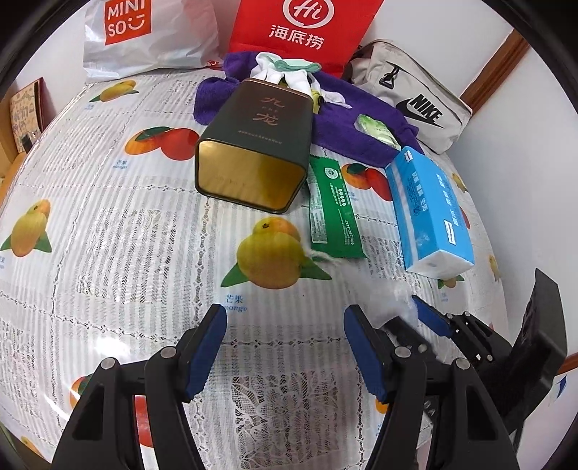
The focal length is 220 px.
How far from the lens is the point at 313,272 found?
0.585 feet

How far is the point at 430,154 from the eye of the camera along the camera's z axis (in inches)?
16.18

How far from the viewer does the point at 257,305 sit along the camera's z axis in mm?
152

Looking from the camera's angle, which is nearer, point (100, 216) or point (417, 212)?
point (100, 216)

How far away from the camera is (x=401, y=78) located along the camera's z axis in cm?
31.3

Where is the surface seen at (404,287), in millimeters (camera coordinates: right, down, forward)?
(122, 38, 203)

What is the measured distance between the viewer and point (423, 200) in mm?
201

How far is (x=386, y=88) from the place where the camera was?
0.332 meters

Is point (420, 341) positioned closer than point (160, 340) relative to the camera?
No

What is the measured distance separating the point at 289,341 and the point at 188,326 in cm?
7.0

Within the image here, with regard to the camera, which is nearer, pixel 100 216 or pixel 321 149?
pixel 100 216

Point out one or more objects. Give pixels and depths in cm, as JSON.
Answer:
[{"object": "dark tin box", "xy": [253, 145], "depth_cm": 13.1}, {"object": "fruit-print tablecloth", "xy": [108, 253], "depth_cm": 12.8}, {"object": "bag", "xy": [394, 297], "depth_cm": 19.2}]

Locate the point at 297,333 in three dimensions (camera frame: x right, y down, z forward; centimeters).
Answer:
(0.9, 5.9, 15.3)

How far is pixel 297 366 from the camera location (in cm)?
14.3

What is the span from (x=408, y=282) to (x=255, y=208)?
174 millimetres

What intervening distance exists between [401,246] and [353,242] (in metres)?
0.073

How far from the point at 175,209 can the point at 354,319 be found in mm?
153

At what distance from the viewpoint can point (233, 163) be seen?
0.464 ft
